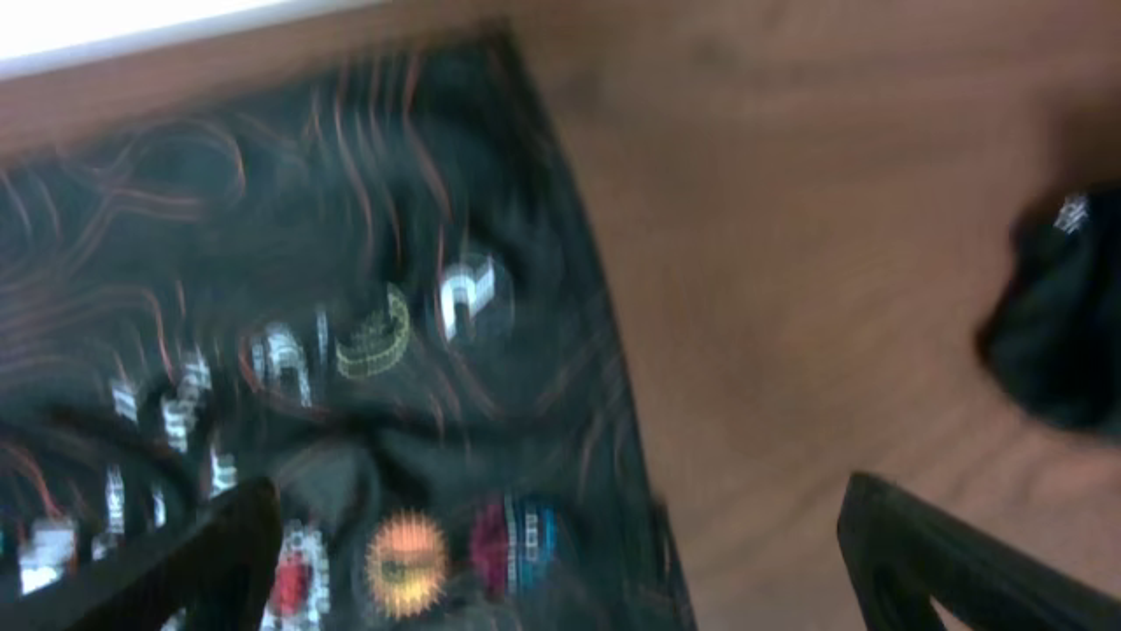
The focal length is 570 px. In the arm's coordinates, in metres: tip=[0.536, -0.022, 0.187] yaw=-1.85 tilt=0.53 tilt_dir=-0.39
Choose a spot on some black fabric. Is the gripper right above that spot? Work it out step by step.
Black fabric: at (228, 242)
Going straight down, the gripper lands at: (532, 419)
Gap right in the picture ≈ -0.153 m
Gap up in the picture ≈ 0.088 m
Picture right, in the arm's axes = (cos(yaw), sin(yaw)) = (cos(-1.85), sin(-1.85)) = (-0.276, -0.961)
Picture up, in the arm's axes = (-sin(yaw), cos(yaw)) = (0.961, -0.276)
Move = gap right × picture right + gap up × picture up = -0.153 × (-0.276, -0.961) + 0.088 × (0.961, -0.276) = (0.127, 0.123) m
Target = tip + move = (0.536, -0.022) + (0.127, 0.123) = (0.663, 0.101) m
Distance to move = √(0.127² + 0.123²) = 0.177 m
Lined up (within 0.02 m)? 0.177 ≥ 0.02, so no
